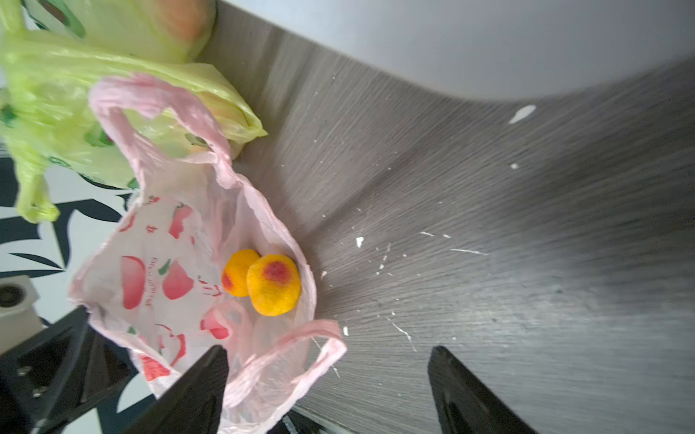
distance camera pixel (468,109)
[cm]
~12.7 cm
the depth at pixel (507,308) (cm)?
~13.6 cm
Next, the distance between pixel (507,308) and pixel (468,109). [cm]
~10.4 cm
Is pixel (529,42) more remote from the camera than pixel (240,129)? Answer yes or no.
no
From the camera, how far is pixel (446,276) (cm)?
~15.9 cm
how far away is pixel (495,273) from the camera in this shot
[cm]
~13.6 cm
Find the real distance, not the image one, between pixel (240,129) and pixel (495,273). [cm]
~24.6 cm
